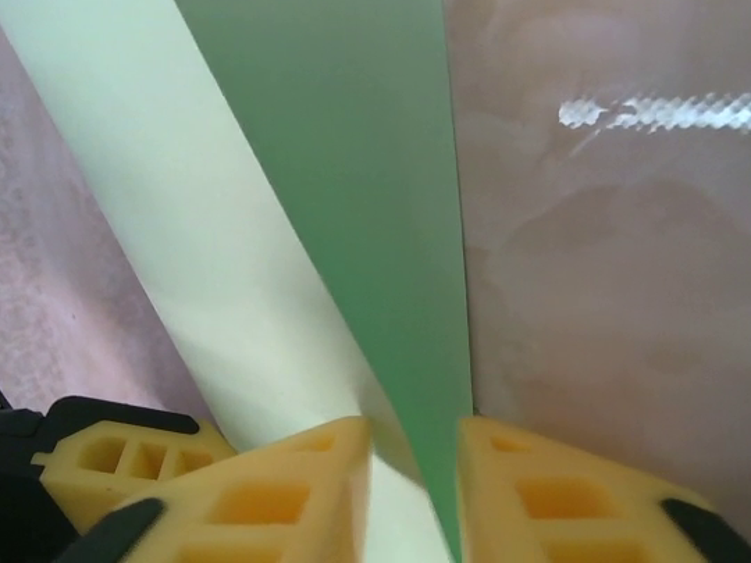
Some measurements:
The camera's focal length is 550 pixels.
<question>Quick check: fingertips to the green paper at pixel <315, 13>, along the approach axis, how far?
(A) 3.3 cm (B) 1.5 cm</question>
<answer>(A) 3.3 cm</answer>
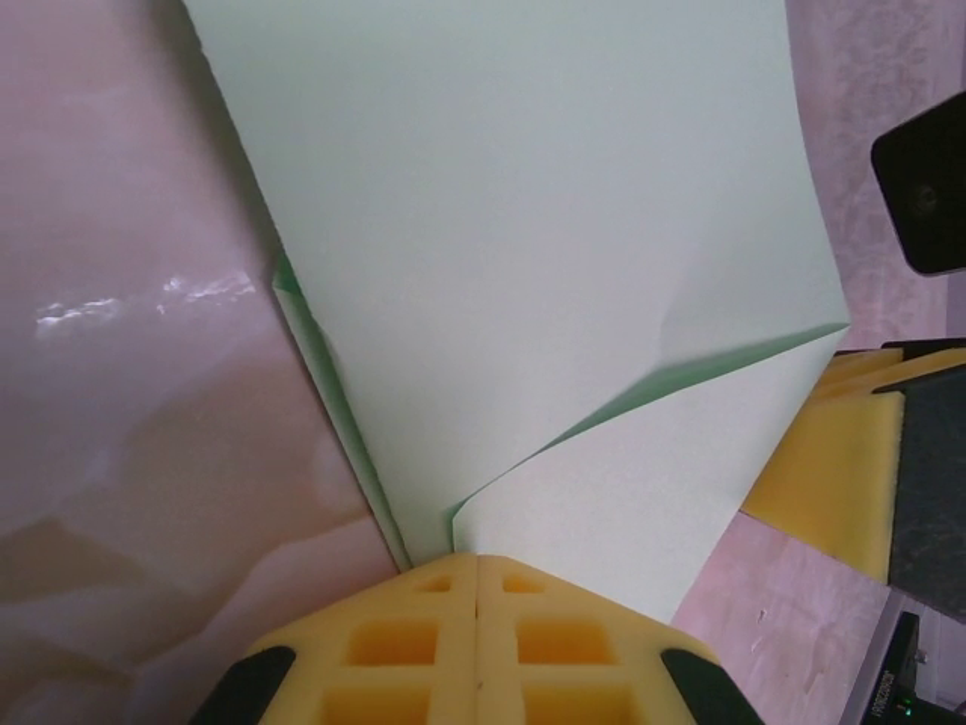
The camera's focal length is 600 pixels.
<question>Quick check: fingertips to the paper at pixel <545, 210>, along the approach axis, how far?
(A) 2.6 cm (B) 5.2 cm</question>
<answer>(A) 2.6 cm</answer>
